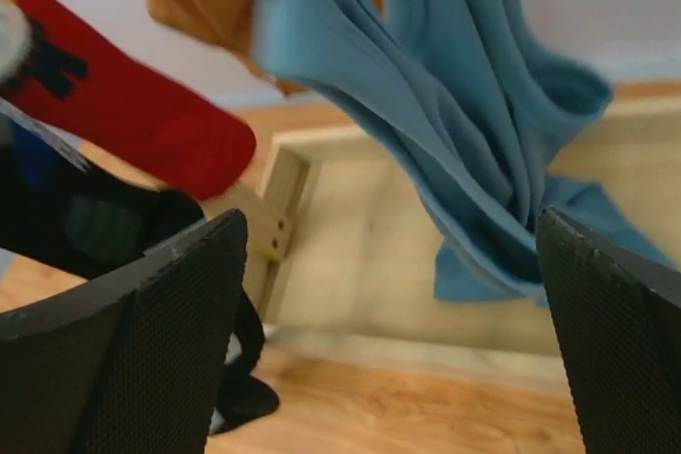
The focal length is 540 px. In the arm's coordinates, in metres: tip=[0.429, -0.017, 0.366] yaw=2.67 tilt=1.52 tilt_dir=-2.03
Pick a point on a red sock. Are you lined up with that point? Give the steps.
Red sock: pixel (79, 84)
Spot straight below the gripper: (578, 438)
Offset right in the image: about -0.238 m
Offset up in the image: about 0.175 m
Image right, in the arm's axes = (cos(yaw), sin(yaw)) = (cos(2.67), sin(2.67)) = (-0.891, 0.454)
Image up, in the arm's axes = (-sin(yaw), cos(yaw)) = (-0.454, -0.891)
Move = offset right * image right + offset up * image up = -0.238 * (-0.891, 0.454) + 0.175 * (-0.454, -0.891) = (0.133, -0.264) m
New position = tip + move = (0.429, -0.017) + (0.133, -0.264) = (0.562, -0.281) m
Length of the move = sqrt(0.133^2 + (-0.264)^2) = 0.296 m
Lined up (within 0.02 m)? 0.296 >= 0.02, so no
